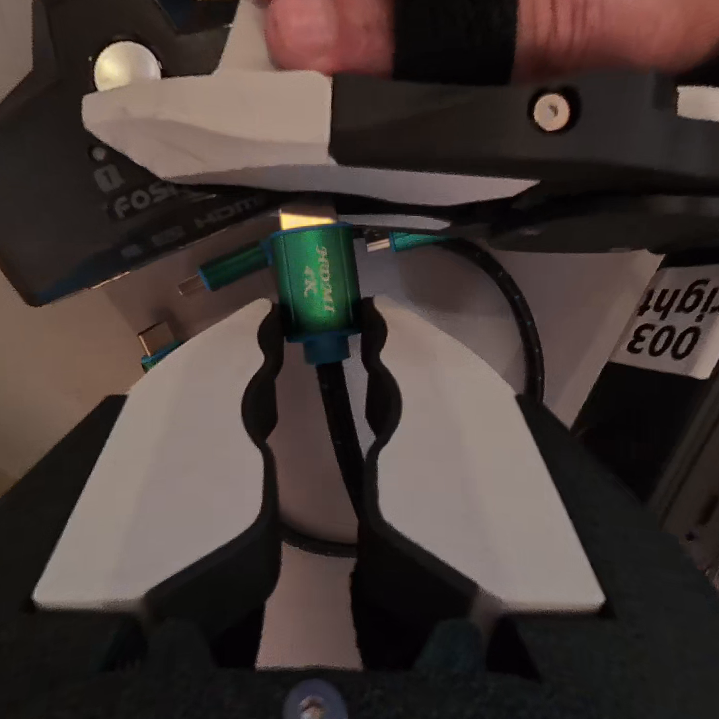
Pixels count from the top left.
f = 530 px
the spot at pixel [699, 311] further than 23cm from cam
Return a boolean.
False
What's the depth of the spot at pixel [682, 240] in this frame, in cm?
The camera is 13.6cm from the spot at pixel [682, 240].
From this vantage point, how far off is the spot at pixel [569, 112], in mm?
Close to 89mm.
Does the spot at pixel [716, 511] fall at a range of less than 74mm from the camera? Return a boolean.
False
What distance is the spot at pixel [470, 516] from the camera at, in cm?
Approximately 7.4cm.
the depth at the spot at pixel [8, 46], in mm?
Estimated at 172mm.
